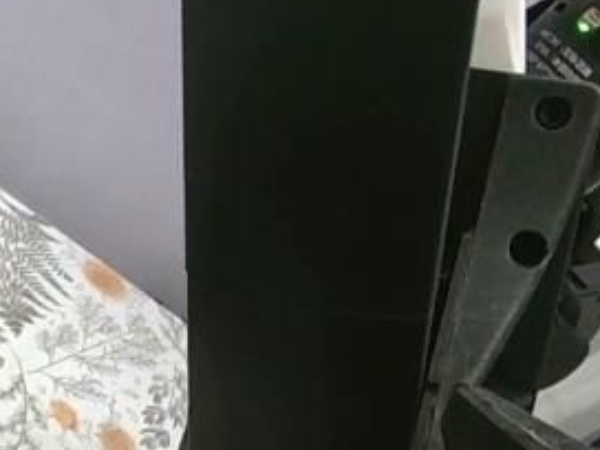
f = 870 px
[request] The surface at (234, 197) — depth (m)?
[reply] 0.126 m
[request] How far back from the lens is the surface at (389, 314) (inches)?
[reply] 5.1 in
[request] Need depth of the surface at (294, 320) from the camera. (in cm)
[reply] 13.3 cm
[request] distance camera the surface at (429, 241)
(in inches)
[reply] 4.9 in
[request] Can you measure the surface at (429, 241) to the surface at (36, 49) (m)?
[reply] 0.607 m
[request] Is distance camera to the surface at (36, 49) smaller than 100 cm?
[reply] Yes
